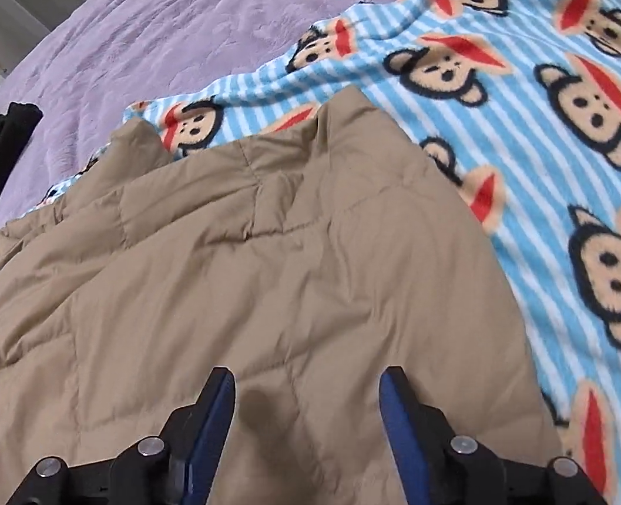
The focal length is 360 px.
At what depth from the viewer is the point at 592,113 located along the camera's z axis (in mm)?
169

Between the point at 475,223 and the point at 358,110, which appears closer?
the point at 475,223

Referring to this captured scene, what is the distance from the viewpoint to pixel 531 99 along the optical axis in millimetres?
186

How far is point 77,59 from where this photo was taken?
0.522 m

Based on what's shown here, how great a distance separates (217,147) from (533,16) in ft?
0.893

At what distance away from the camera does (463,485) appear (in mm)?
60

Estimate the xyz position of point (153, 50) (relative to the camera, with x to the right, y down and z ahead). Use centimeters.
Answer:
(-22.4, -29.8, 43.1)

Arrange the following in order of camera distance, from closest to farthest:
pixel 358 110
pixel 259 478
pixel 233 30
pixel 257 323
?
pixel 259 478
pixel 257 323
pixel 358 110
pixel 233 30

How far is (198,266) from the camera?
0.170 metres

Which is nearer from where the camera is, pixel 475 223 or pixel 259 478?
pixel 259 478

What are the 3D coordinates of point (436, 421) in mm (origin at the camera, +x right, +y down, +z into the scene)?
(33, 43, 83)

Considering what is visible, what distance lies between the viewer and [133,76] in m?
0.418

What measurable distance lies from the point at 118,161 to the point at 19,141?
49.8 cm

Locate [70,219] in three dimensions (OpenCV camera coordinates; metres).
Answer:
(-0.171, -0.027, 0.217)

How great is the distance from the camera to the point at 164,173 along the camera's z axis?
0.215 metres

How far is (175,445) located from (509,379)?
0.408 ft

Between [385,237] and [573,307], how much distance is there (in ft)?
0.349

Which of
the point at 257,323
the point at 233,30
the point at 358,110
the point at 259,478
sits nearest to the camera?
the point at 259,478

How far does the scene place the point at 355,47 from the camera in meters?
0.272

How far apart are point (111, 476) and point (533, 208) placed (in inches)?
8.40

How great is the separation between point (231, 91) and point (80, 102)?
0.317 meters

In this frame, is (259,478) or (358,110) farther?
(358,110)

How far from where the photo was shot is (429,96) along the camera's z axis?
0.219m
